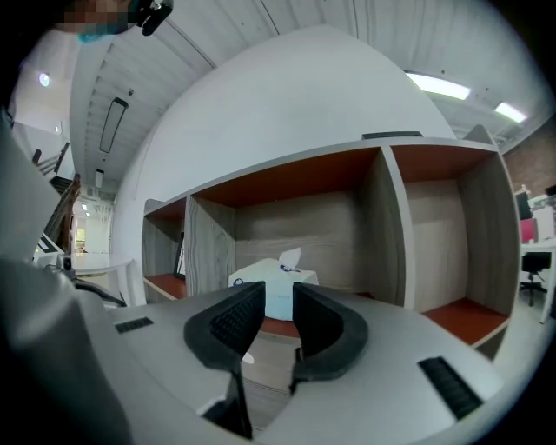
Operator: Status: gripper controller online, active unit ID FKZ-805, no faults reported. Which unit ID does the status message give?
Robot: FKZ-805
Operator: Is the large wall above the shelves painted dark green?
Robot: No, the wall above the shelves is white.
Operator: How far is the pack at (270,295) from me, looking through this camera, in cm? No need to be exact. Number only.
Robot: 16
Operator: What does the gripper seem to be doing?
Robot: Reaching for or handling a tissue box
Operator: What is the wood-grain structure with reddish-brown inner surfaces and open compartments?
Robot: A shelving unit
